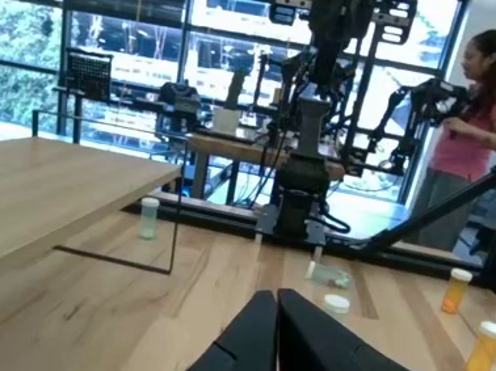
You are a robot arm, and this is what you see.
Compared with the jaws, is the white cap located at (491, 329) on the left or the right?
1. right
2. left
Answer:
1
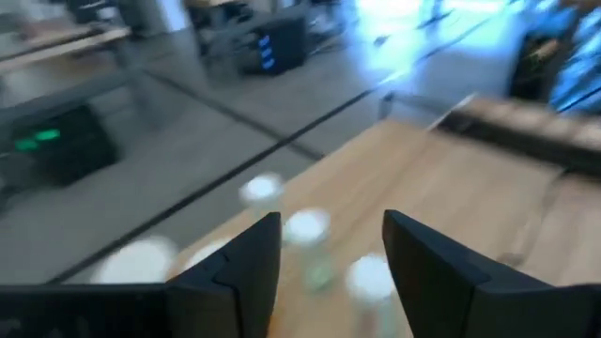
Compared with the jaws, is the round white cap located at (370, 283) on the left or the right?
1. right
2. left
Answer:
1
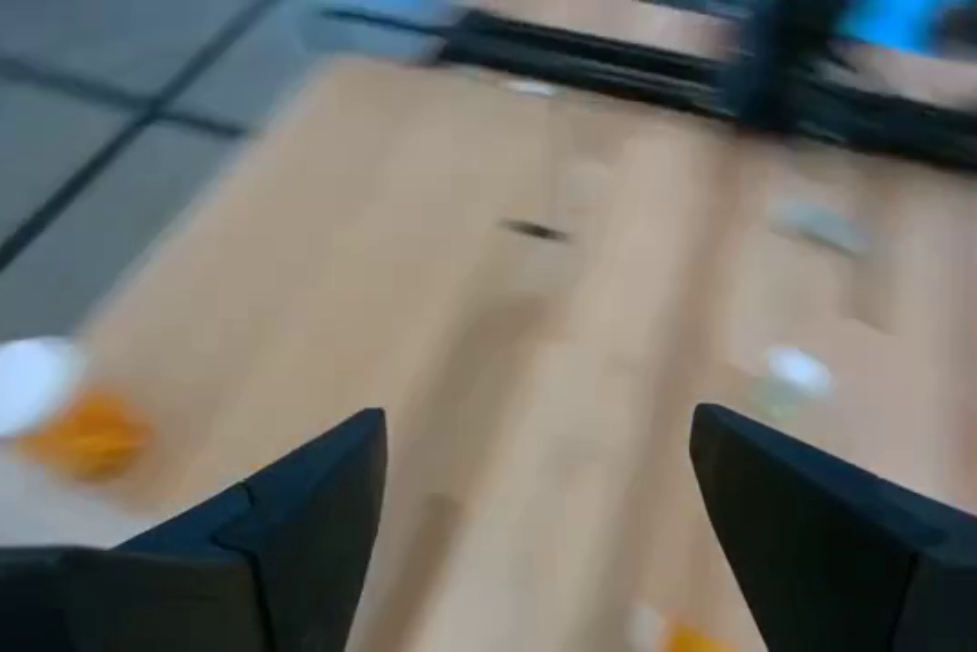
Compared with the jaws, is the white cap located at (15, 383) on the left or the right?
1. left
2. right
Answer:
1
